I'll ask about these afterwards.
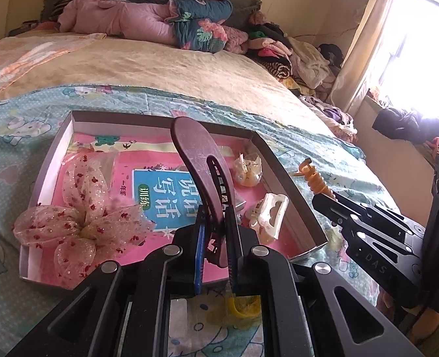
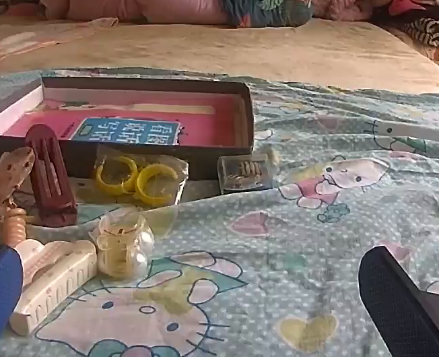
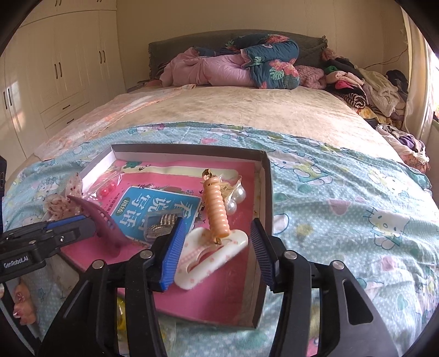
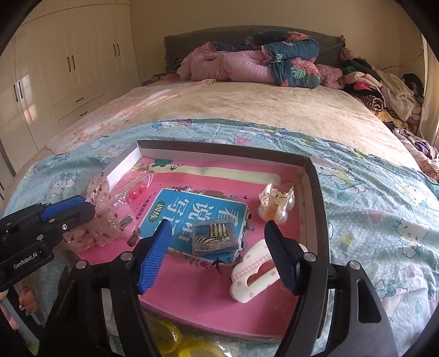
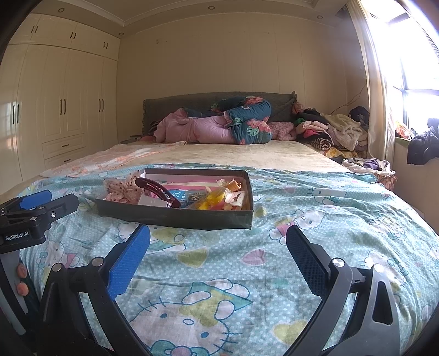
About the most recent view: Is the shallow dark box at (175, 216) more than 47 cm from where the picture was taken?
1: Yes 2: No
2: No
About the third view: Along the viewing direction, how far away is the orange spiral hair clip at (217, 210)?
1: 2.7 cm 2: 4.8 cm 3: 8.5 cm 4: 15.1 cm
4: 15.1 cm
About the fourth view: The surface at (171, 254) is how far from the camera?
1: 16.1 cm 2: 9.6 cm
1: 16.1 cm
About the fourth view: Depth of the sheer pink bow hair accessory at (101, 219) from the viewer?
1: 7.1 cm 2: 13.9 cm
2: 13.9 cm
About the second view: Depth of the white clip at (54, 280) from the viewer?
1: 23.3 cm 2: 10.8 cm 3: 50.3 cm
1: 23.3 cm
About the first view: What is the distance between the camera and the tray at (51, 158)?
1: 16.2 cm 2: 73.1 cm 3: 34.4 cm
1: 16.2 cm
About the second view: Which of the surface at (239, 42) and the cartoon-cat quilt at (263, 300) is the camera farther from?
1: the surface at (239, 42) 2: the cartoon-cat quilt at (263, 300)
1: the surface at (239, 42)
